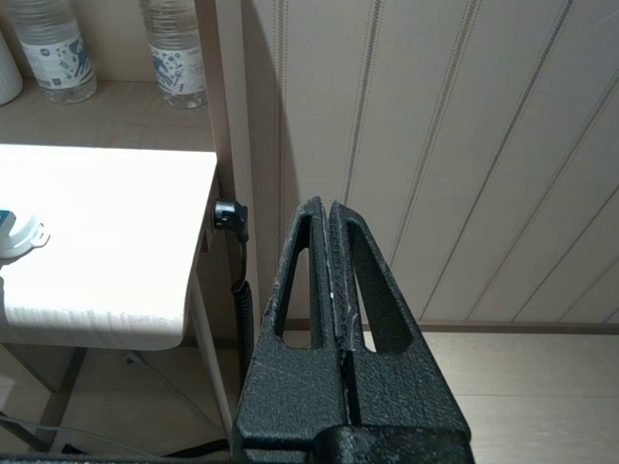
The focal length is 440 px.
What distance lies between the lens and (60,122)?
0.582 meters

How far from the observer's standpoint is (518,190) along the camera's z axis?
0.871m

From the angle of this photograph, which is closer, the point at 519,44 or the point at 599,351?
the point at 519,44

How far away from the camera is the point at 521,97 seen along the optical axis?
0.716m

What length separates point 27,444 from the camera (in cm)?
101.3

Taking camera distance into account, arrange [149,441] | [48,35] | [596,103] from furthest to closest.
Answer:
[149,441] → [596,103] → [48,35]

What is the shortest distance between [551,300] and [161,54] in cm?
112.6

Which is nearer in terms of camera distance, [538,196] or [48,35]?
[48,35]

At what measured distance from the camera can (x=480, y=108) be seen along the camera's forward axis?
0.732 metres

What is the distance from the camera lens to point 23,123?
0.578m

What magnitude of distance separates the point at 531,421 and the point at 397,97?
2.973ft

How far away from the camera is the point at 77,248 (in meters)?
0.425

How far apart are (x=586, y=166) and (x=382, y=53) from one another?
46.4cm

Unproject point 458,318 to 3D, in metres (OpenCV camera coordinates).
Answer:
(0.423, 0.248, 1.258)

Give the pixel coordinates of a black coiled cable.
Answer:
(242, 285)

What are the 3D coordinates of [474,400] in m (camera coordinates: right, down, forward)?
(0.427, 0.437, 1.142)

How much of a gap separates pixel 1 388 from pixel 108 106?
0.954m

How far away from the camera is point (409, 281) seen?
3.629 ft
